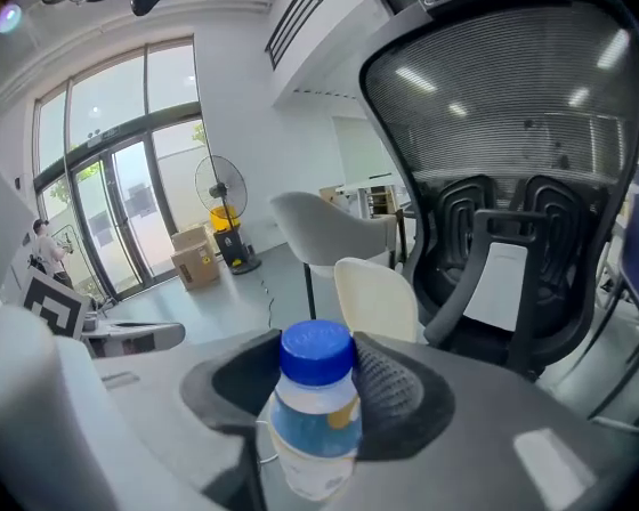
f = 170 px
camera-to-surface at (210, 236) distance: 2.68 metres.
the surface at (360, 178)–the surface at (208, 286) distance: 3.73 metres.
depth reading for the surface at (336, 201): 3.27 metres.
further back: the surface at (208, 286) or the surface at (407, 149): The surface at (208, 286).
